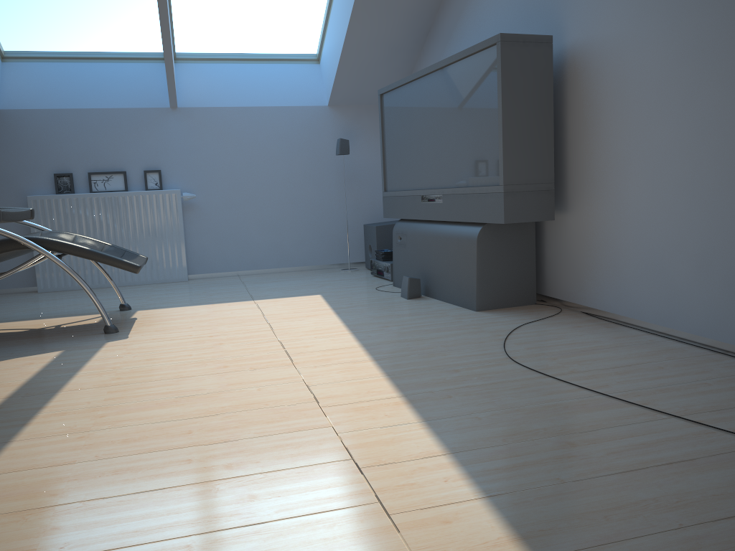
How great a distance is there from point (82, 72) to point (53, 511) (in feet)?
16.2

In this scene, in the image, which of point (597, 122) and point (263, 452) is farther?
point (597, 122)

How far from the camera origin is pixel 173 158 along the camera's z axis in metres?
5.54

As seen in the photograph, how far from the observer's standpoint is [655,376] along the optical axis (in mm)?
2230

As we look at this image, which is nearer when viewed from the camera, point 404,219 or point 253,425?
point 253,425

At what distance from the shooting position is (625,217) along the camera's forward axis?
2.99m

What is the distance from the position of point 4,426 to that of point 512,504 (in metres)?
1.61

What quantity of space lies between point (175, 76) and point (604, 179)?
13.2 feet

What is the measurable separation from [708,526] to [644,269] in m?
1.81

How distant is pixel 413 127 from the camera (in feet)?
13.9

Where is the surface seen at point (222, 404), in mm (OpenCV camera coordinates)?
(-487, 436, 2144)

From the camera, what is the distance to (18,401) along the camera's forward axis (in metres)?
2.30

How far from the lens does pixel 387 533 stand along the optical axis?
1285 mm

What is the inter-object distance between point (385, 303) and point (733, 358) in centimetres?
203

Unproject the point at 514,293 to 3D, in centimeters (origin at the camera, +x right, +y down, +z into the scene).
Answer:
(84, 10, 363)

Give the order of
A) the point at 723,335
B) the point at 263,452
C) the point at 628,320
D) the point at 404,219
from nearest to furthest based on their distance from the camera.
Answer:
the point at 263,452 → the point at 723,335 → the point at 628,320 → the point at 404,219

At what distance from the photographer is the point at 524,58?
323 cm

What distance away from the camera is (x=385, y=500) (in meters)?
1.42

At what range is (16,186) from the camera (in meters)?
5.24

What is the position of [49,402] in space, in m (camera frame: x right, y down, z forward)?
(-1.13, 0.45, 2.27)

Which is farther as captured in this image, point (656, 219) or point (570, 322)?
point (570, 322)

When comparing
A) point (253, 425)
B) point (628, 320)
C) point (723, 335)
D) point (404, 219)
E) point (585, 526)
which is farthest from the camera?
point (404, 219)

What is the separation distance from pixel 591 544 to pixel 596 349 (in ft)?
5.01
